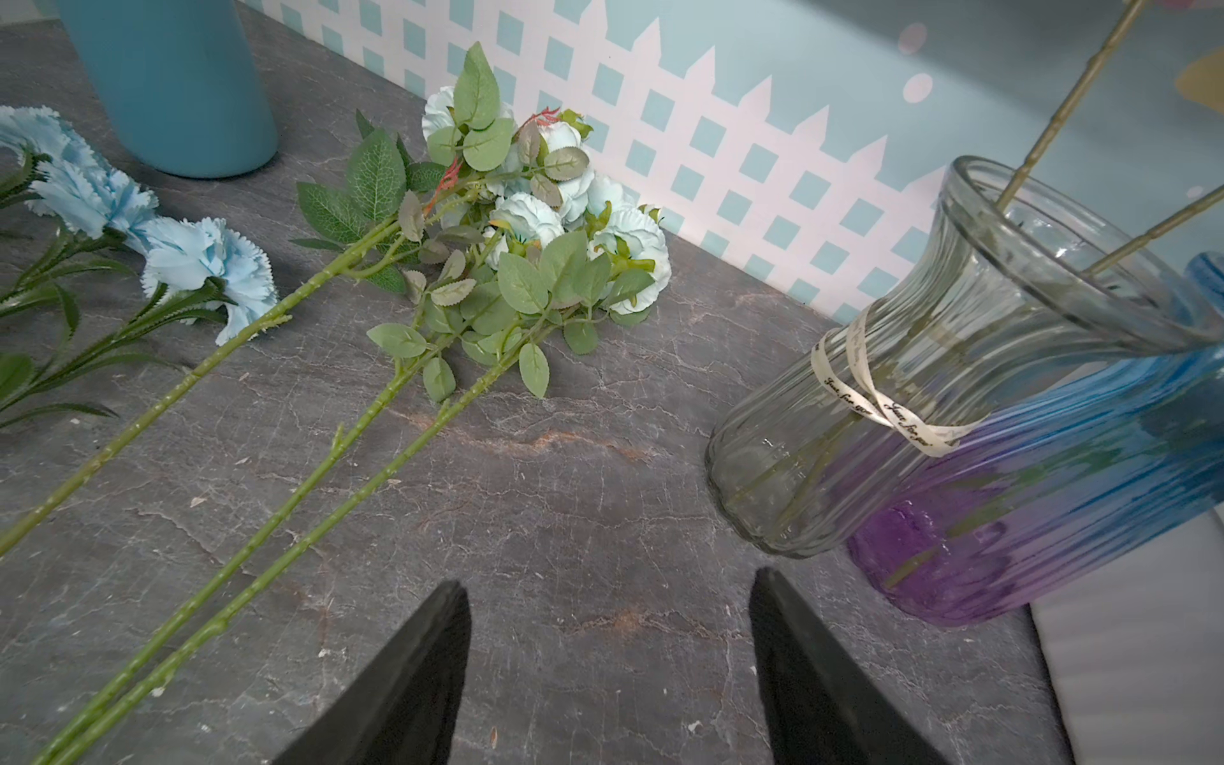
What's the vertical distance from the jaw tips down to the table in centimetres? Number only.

15.6

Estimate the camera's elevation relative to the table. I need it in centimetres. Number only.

25.8

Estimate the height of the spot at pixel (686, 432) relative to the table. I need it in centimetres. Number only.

0.0

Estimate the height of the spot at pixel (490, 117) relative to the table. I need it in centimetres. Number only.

10.9

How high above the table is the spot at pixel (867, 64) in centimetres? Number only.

19.4

